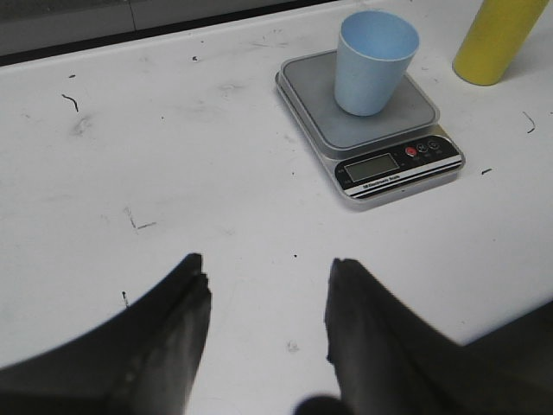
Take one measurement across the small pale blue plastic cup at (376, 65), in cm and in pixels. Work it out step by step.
Real size ≈ 6.8 cm
Edges: (338, 46), (401, 78)
Size in pixels = √((401 − 338)² + (78 − 46)²) = 71 px
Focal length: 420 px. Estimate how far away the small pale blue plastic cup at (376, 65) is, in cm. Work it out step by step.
Depth = focal length × real size ÷ size in pixels = 420 × 6.8 ÷ 71 = 40.2 cm
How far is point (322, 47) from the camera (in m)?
0.577
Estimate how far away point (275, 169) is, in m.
0.449
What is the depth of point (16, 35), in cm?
50.1
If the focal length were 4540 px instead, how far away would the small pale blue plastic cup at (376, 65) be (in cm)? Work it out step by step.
Depth = focal length × real size ÷ size in pixels = 4540 × 6.8 ÷ 71 = 434.8 cm
